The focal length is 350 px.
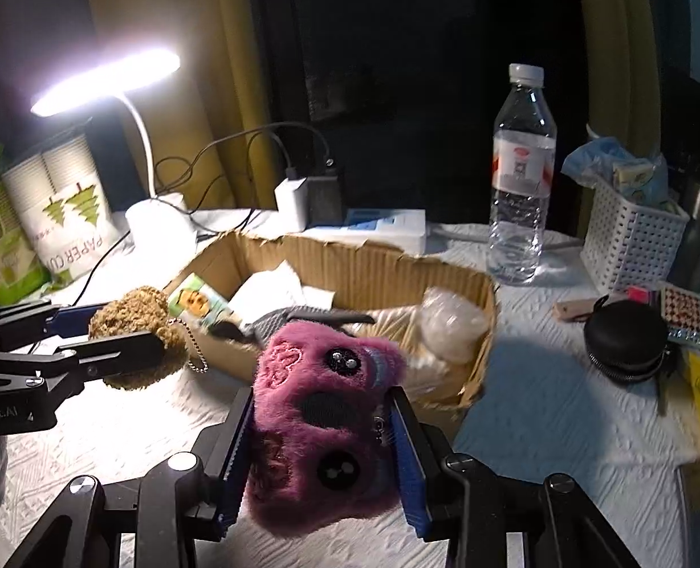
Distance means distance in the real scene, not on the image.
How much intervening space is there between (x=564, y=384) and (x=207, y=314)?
0.307 metres

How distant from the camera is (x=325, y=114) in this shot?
76.5cm

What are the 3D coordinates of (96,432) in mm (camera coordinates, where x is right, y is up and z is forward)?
(-219, -128, 227)

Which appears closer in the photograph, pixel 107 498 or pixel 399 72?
pixel 107 498

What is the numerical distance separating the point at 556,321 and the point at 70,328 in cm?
39.9

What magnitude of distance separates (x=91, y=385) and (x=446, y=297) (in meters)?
0.341

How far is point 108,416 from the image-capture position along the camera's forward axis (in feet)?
0.791

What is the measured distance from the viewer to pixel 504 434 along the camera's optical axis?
218 mm

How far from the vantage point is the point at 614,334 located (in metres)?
0.231

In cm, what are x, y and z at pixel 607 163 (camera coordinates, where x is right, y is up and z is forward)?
(28.3, 13.5, 29.1)

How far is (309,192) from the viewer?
40.5cm

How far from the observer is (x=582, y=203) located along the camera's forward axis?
0.771 metres

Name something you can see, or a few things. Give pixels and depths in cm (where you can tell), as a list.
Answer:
- black round case (624,338)
- white basket (627,232)
- water bottle (522,181)
- paper-cup pack (62,210): 36.7 cm
- pink furry plush (318,420): 9.7 cm
- brown plush (134,325)

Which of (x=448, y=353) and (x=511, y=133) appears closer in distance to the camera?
(x=448, y=353)

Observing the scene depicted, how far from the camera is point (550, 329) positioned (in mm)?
295

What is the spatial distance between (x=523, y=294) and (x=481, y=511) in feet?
1.067

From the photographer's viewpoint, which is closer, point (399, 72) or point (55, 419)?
point (55, 419)

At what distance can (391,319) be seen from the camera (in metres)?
0.275
